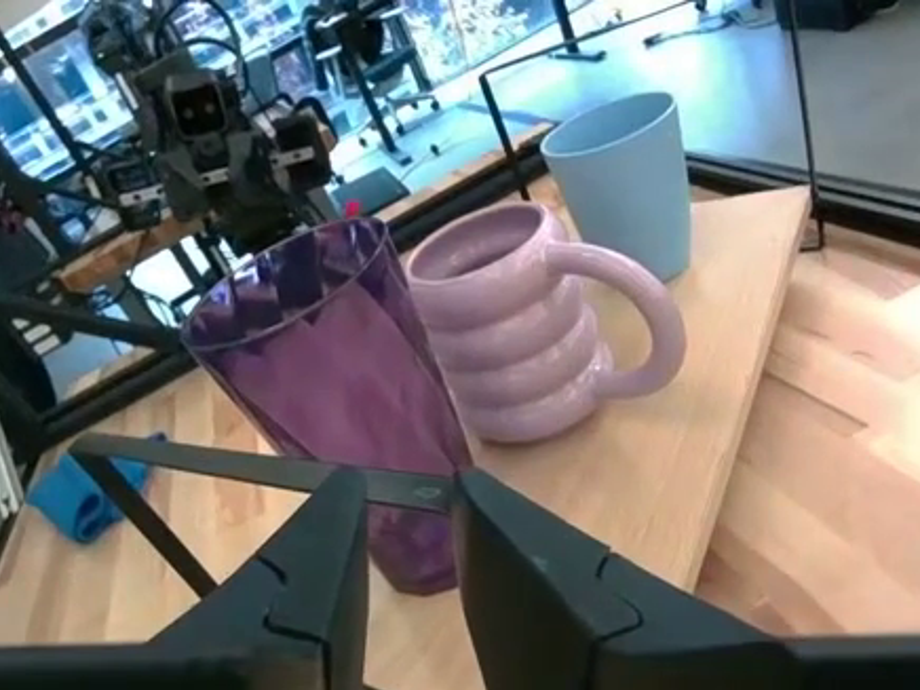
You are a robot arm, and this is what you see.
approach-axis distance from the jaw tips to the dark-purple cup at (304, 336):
4.5 inches.
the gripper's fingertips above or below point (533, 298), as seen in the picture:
Below.
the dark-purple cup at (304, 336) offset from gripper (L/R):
1.1 inches left.
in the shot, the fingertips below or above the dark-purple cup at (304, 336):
Below.
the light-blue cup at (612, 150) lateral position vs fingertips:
5.0 inches right.
